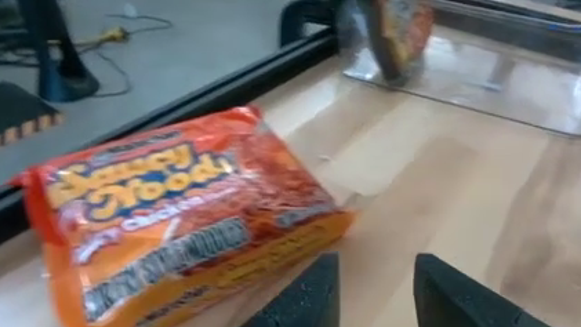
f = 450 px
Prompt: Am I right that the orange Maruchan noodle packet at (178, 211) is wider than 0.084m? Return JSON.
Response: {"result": true}

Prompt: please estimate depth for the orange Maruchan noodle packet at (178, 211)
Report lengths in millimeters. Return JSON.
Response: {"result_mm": 217}

